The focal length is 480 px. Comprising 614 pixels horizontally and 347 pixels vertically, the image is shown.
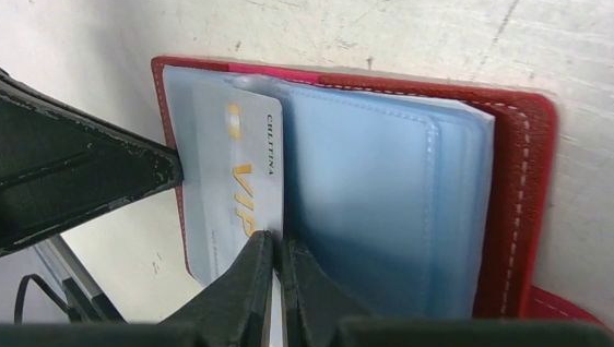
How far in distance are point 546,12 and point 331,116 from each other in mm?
53

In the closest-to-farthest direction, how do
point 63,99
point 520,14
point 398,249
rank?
1. point 520,14
2. point 398,249
3. point 63,99

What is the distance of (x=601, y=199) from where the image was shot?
8.8 centimetres

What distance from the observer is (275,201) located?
0.14 metres

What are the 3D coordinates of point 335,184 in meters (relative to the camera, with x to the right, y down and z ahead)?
(0.008, 0.003, 0.127)

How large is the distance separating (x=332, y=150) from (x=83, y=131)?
0.10 metres

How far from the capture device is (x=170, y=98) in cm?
18.7

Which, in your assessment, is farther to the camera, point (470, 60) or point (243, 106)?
point (243, 106)

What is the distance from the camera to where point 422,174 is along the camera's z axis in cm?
10.4

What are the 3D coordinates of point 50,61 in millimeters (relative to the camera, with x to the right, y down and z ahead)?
(-173, -76, 312)

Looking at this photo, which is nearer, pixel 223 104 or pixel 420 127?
pixel 420 127

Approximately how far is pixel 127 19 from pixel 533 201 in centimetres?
18.3

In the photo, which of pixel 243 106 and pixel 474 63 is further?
pixel 243 106

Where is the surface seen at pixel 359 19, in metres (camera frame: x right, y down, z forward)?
(0.013, -0.037, 0.115)

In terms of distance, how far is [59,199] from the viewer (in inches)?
7.01

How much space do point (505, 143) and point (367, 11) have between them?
4.4cm

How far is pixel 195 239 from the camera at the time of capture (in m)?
0.20

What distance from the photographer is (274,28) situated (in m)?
0.14

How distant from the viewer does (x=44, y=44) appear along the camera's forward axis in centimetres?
31.0

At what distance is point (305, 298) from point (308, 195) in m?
0.05

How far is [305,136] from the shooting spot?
13.2 centimetres

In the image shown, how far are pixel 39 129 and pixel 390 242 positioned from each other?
0.14m

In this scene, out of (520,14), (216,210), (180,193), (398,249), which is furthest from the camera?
(180,193)
